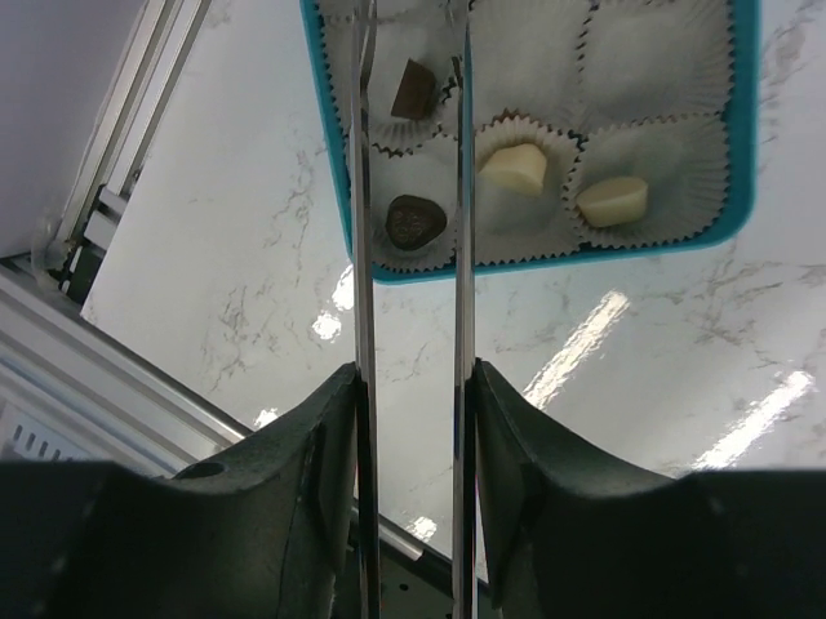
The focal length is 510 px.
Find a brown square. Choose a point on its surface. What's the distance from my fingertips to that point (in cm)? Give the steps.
Where the fingertips would meet: pixel (414, 374), depth: about 14.9 cm
Brown square: pixel (414, 89), depth: about 24.6 cm
Ahead = object depth - fingertip depth = 24.6 - 14.9 = 9.7 cm
Right of the fingertips: about -0.1 cm
Down from the fingertips: about -12.7 cm
Distance = sqrt(ahead^2 + right^2 + down^2) = sqrt(9.7^2 + (-0.1)^2 + (-12.7)^2) = 16.0 cm
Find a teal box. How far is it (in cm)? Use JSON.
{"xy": [741, 194], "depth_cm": 22.4}
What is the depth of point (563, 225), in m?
0.260
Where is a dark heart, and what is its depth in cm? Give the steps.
Location: (417, 221)
Edges: (386, 219), (443, 229)
Size in the image = sqrt((443 - 386)^2 + (229 - 219)^2) = 58 px
Physical size: about 3.2 cm
Depth = focal length * physical size / size in the image = 510 * 3.2 / 58 = 28.1 cm
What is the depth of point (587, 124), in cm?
24.0
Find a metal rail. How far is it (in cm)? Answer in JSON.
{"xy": [116, 141], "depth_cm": 32.3}
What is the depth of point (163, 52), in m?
0.297
